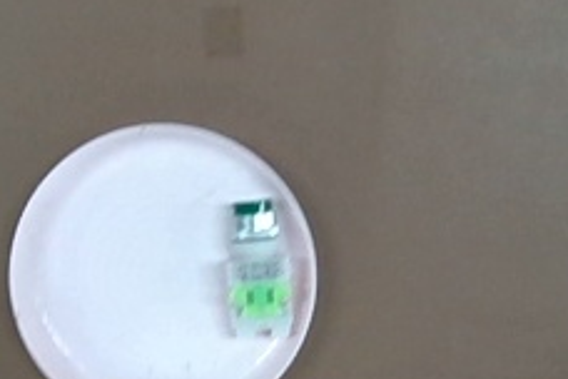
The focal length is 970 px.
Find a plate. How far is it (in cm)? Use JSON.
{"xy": [123, 235], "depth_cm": 59.2}
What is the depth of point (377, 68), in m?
0.578
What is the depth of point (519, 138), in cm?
58.4
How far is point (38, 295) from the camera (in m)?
0.595
